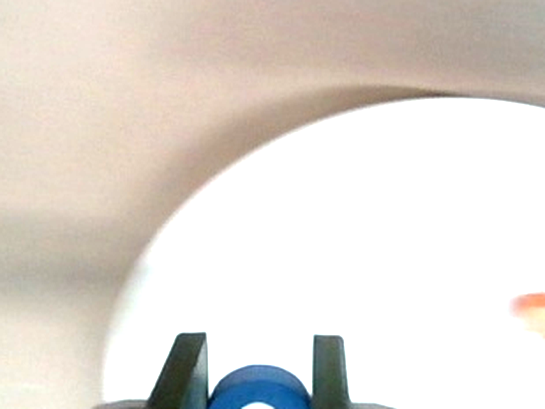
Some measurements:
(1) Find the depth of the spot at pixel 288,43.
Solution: ~7.8in
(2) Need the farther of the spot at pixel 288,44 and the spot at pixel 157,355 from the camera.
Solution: the spot at pixel 157,355
